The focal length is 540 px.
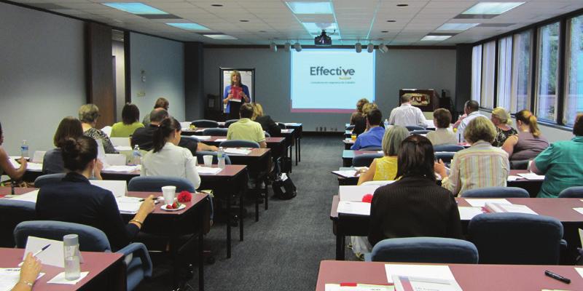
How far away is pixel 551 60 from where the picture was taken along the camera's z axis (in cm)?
989

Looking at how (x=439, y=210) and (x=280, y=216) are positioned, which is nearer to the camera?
(x=439, y=210)

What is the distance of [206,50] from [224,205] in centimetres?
1051

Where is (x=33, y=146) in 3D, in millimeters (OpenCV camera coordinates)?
(-4149, 18, 8695)

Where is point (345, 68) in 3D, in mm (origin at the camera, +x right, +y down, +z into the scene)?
(1621, -2318, 16172)

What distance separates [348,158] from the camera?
625 centimetres

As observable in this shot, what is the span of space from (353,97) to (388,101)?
1.13 meters

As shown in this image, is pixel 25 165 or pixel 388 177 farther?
pixel 25 165

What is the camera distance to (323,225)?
614cm

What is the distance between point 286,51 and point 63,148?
13417 millimetres

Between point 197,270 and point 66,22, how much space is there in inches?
261

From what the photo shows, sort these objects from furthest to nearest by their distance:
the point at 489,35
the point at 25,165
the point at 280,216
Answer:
the point at 489,35, the point at 280,216, the point at 25,165

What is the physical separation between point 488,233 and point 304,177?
6462 millimetres

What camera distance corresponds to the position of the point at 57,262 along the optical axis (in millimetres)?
2311

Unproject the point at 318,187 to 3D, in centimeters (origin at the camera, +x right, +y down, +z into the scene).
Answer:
(43, 65, 843)

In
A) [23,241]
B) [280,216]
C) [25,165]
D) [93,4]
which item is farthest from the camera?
[93,4]

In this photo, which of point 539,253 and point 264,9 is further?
point 264,9

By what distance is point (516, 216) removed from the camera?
279cm

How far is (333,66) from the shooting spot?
1620 cm

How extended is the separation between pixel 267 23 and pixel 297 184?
367 centimetres

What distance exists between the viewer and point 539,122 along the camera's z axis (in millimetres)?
10062

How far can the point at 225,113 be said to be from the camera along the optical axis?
14805 mm

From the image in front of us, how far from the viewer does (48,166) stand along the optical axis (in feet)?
14.6
